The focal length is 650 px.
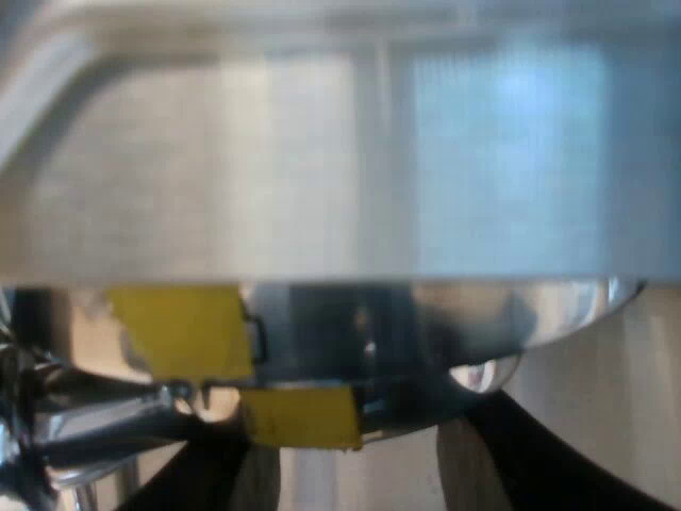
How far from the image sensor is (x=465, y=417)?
0.088 metres

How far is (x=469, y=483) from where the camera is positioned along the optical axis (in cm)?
9.2

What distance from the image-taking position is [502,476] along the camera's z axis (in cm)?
7.5
